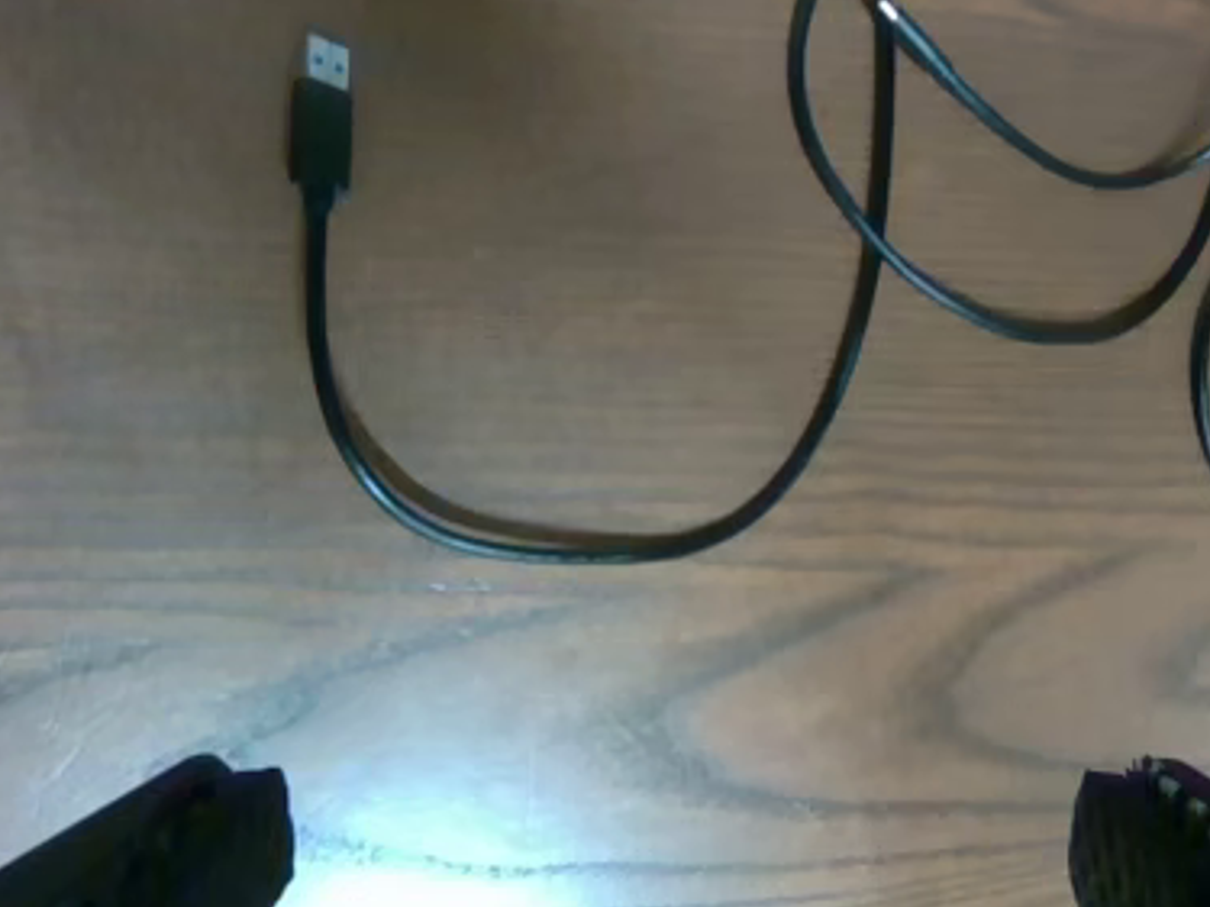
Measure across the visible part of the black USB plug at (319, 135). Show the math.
Actual size ~ 4.5 cm
Edge pixels: (316, 207), (325, 40)
Apparent size = sqrt((325 - 316)**2 + (207 - 40)**2) = 167 px
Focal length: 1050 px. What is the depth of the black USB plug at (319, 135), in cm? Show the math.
Distance = focal length * actual size / apparent size = 1050 * 4.5 / 167 = 28.3 cm
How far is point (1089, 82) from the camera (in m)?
0.359
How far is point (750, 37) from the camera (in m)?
0.317
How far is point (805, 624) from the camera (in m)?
0.317
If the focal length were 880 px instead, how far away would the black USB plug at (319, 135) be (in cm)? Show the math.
Distance = focal length * actual size / apparent size = 880 * 4.5 / 167 = 23.7 cm
